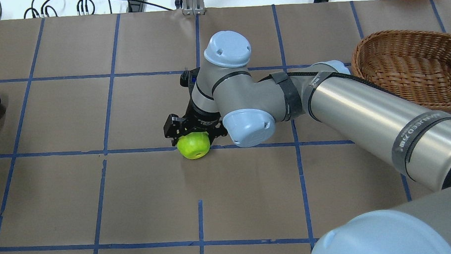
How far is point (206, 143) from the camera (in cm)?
82.2
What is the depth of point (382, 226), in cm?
23.1
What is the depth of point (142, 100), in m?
0.953
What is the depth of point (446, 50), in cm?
92.2
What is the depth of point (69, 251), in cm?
79.6
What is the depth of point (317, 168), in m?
0.845
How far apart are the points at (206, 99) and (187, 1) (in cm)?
50.0
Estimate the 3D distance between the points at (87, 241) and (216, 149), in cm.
37.7
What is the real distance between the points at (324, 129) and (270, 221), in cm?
28.4
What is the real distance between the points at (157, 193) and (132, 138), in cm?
16.6
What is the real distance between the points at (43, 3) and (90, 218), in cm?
82.4
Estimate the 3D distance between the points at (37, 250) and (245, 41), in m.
0.642
